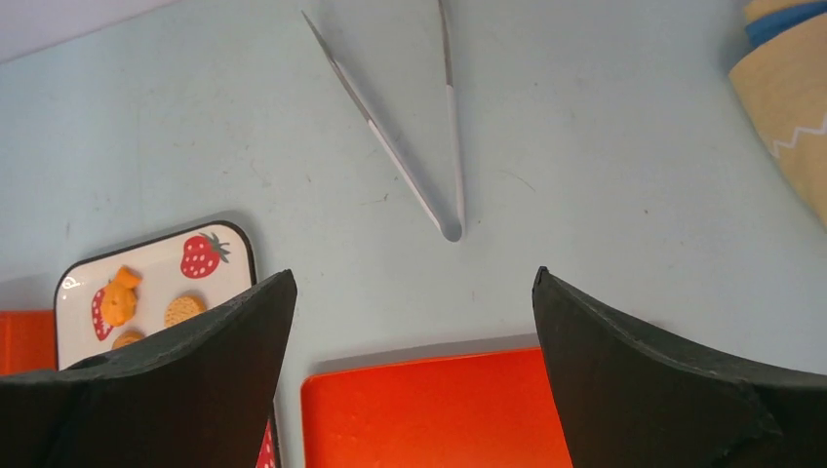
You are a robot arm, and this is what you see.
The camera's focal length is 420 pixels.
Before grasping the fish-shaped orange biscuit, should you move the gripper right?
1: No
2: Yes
1
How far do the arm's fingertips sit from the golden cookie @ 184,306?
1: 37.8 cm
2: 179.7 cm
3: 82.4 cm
1
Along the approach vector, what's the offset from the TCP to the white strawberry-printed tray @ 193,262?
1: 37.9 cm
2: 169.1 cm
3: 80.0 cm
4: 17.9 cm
4
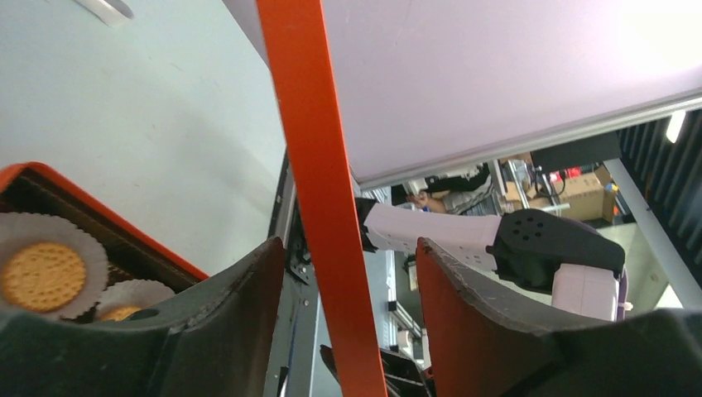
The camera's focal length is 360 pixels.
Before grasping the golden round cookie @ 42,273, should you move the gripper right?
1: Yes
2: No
2
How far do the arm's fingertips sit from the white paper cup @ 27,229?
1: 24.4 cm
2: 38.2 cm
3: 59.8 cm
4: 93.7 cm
1
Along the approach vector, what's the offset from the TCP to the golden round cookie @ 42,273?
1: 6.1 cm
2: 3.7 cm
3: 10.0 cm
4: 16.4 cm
2
